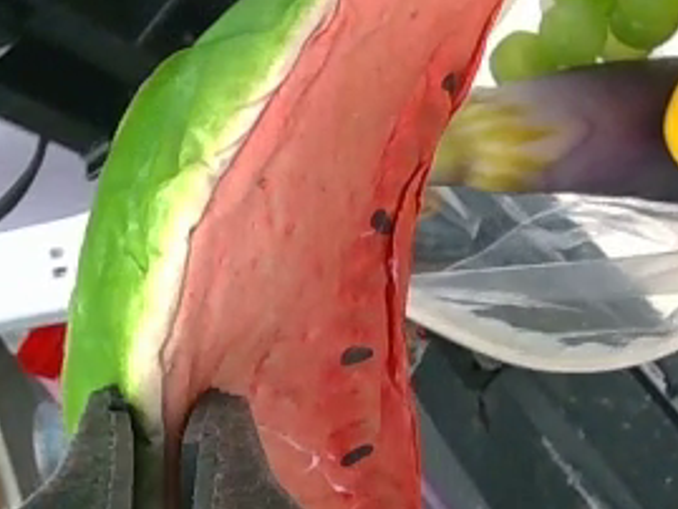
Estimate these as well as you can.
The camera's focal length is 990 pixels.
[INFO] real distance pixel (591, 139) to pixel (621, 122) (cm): 1.0
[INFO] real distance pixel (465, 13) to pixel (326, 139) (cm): 3.4
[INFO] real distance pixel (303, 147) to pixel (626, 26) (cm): 16.6
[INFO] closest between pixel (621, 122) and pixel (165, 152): pixel (165, 152)
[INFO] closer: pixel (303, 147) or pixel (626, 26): pixel (303, 147)
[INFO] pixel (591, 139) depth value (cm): 26.4
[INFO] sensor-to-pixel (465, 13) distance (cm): 15.8
